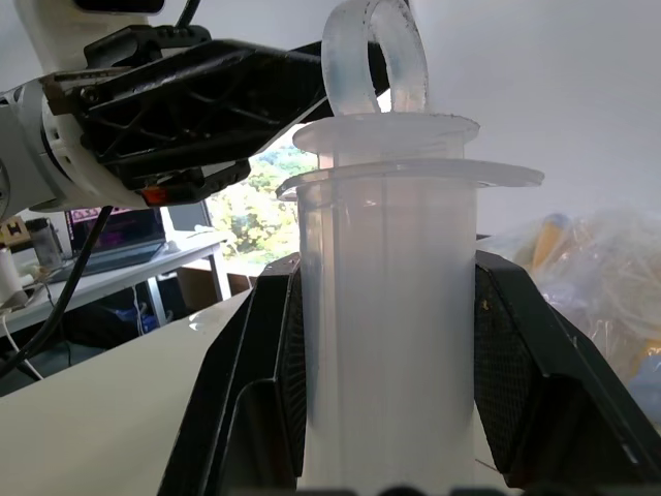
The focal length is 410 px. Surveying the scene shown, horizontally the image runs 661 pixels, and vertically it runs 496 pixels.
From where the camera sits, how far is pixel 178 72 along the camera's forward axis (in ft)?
0.315

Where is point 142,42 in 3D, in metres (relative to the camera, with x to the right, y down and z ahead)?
(-0.059, -0.066, 0.130)

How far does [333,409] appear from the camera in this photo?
0.082 meters

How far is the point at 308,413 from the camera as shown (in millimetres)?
85

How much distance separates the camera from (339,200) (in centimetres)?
7.5

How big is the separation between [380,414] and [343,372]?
0.011 metres

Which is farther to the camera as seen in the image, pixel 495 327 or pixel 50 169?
pixel 50 169

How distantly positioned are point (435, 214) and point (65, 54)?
0.136 meters

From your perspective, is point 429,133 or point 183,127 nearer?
point 429,133

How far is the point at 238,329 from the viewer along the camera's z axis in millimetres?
71

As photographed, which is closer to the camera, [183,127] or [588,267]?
[183,127]

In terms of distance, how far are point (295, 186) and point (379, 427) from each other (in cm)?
5.0

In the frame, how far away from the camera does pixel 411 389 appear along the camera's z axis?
76mm

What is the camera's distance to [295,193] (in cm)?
8.3

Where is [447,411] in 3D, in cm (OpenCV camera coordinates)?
(2.3, 3.1, 7.7)

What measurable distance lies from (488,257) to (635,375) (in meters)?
0.267

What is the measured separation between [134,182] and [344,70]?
9.3 cm

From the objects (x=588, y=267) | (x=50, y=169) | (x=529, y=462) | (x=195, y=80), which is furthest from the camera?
(x=588, y=267)

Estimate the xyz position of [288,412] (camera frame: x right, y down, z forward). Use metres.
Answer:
(-0.006, 0.027, 0.067)

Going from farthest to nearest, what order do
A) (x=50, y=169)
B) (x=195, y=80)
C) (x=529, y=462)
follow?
(x=50, y=169), (x=195, y=80), (x=529, y=462)

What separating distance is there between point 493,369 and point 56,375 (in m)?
0.579

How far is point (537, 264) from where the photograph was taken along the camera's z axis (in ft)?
1.134

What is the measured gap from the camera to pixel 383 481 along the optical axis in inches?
3.22
